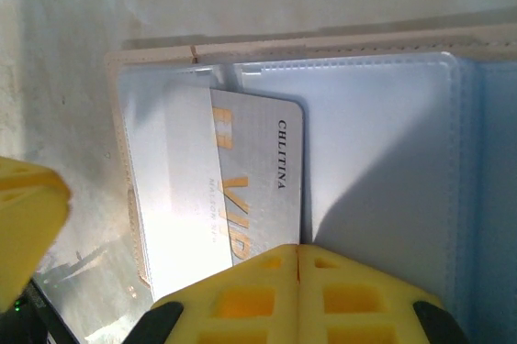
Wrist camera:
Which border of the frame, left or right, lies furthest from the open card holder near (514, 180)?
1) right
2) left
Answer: 2
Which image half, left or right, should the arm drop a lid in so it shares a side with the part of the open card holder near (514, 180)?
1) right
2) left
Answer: 1
